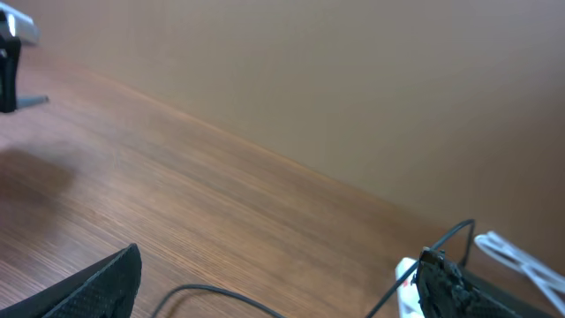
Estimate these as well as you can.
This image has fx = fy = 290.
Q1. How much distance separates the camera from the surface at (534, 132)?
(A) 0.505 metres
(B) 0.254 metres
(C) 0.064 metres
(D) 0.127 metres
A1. (A) 0.505 metres

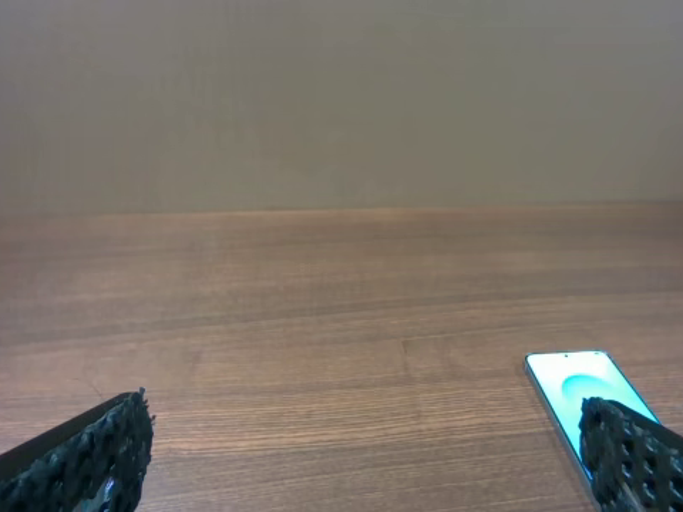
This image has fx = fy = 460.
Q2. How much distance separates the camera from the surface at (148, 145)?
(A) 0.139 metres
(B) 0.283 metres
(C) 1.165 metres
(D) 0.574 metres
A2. (D) 0.574 metres

